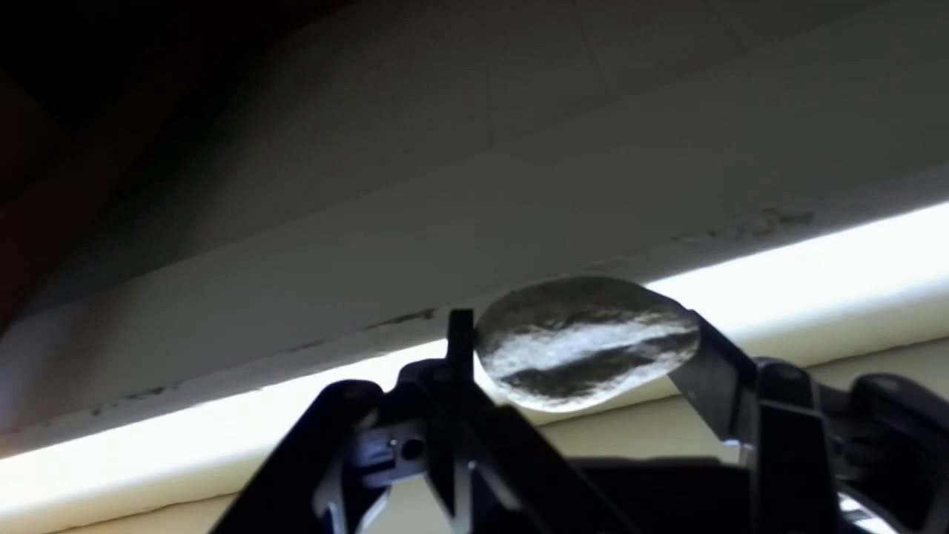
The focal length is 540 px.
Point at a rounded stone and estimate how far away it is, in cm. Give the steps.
Position in the image: (584, 336)
Endpoints: (482, 366), (692, 313)
Size in pixels = sqrt((692 - 482)**2 + (366 - 313)**2) = 217 px
True size ~ 5.7 cm
Depth = focal length * true size / size in pixels = 540 * 5.7 / 217 = 14.2 cm
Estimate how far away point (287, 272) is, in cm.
30.7
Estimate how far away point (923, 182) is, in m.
0.17
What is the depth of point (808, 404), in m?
0.11
